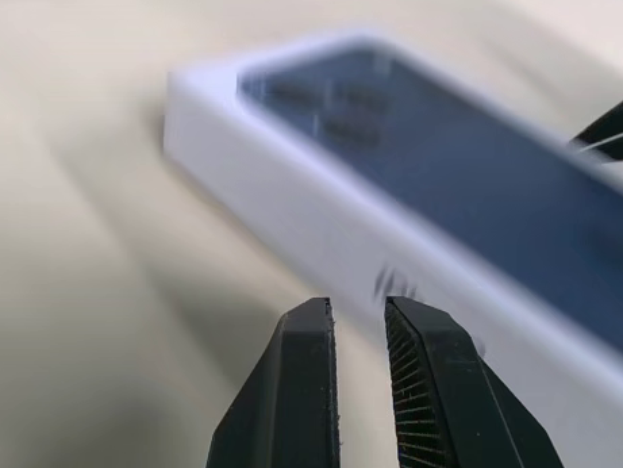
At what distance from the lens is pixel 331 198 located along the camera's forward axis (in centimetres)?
11.5

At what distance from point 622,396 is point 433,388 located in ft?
0.157

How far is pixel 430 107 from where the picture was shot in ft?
0.522

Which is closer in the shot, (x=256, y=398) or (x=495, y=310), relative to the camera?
(x=256, y=398)

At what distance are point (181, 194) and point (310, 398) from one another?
8.7 centimetres

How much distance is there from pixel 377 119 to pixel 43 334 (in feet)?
0.314

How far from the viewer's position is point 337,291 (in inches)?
4.85

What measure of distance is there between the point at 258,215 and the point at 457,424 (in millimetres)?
81

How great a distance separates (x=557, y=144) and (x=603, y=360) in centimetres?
8.9

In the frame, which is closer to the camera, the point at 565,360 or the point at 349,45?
the point at 565,360

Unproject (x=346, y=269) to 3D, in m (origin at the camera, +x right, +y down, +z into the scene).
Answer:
(0.008, 0.008, 0.119)

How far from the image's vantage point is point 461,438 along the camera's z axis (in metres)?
0.061

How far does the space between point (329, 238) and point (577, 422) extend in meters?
0.061

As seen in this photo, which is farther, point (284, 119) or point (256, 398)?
point (284, 119)

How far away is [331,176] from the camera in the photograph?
0.116 meters

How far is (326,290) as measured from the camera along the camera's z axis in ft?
0.413

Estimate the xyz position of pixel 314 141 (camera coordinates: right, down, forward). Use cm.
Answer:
(0.1, -2.2, 13.2)

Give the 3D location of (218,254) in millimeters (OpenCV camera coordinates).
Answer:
(-23, 5, 130)

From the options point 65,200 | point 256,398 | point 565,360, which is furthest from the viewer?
point 65,200

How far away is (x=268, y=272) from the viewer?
0.131 meters

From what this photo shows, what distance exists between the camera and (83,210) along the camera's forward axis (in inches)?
4.99

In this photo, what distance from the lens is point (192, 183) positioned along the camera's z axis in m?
0.143

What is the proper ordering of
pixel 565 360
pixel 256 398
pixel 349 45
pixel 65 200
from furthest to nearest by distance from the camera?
pixel 349 45 → pixel 65 200 → pixel 565 360 → pixel 256 398
